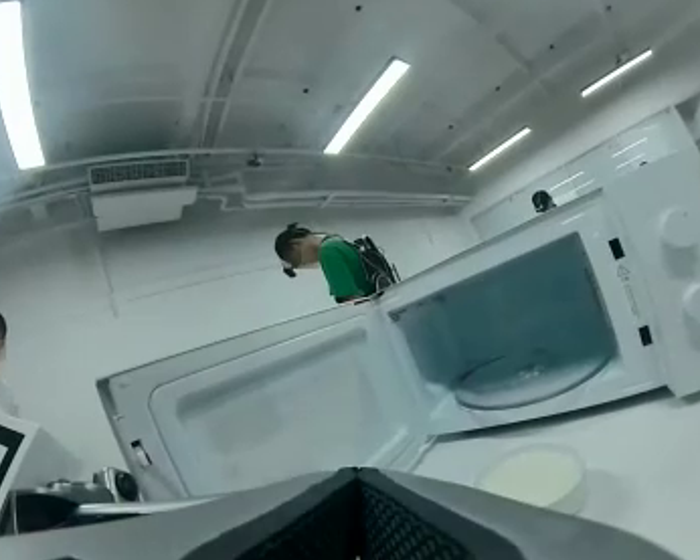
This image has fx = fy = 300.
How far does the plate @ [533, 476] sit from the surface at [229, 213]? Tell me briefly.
Straight line: 3.94 m.
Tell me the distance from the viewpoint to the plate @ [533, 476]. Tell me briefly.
0.21 m, roughly.
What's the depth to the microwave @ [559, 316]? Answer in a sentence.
That's 0.52 m.
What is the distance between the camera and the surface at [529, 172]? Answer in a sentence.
Its depth is about 4.82 m.
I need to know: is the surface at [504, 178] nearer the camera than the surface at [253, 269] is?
No.
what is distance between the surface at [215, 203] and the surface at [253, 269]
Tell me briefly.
Straight line: 0.98 m.
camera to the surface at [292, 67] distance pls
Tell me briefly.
Depth: 2.83 m.
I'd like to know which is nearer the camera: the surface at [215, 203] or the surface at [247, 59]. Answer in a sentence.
It's the surface at [247, 59].
